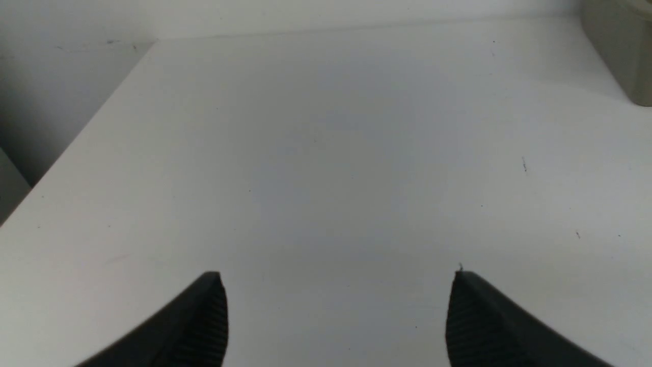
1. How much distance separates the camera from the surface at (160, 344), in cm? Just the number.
8.0
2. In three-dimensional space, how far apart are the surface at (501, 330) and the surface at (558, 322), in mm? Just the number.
190
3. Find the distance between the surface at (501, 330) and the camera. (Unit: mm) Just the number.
89
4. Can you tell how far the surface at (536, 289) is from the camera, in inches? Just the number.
10.5
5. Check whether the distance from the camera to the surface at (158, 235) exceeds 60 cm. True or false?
false
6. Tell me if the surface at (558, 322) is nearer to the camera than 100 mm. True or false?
false
